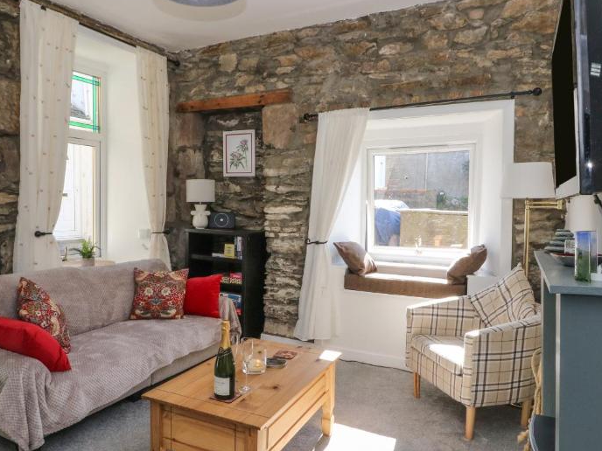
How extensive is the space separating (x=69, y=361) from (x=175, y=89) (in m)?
3.01

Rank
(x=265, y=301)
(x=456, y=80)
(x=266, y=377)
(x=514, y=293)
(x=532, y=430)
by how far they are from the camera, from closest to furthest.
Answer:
(x=532, y=430) → (x=266, y=377) → (x=514, y=293) → (x=456, y=80) → (x=265, y=301)

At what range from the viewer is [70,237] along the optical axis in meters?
4.31

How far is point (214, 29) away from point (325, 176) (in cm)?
159

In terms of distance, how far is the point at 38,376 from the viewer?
2239 millimetres

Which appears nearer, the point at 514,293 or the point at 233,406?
the point at 233,406

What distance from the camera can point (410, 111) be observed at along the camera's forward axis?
3.84 meters

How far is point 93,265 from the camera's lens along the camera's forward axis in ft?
13.1

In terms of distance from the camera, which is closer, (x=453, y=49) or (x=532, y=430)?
(x=532, y=430)

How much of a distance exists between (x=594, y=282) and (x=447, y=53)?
2837mm

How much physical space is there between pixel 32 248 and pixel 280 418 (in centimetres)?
219

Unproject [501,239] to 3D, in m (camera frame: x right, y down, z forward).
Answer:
(1.40, 0.10, 3.59)

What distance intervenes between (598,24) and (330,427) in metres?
2.24

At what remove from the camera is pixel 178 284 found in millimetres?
3625

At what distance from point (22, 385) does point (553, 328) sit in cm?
235

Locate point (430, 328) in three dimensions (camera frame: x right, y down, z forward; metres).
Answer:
(0.85, 0.68, 3.35)

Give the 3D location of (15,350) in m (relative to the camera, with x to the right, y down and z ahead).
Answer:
(-1.44, 0.63, 2.37)

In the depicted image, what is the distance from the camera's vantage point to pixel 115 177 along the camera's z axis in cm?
461

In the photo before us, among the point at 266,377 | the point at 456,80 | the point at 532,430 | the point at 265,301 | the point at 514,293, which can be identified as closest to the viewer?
the point at 532,430

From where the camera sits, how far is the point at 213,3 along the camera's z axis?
8.16 feet

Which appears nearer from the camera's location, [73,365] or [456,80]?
[73,365]

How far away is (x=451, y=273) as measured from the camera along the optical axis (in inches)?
148

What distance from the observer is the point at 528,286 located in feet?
10.3
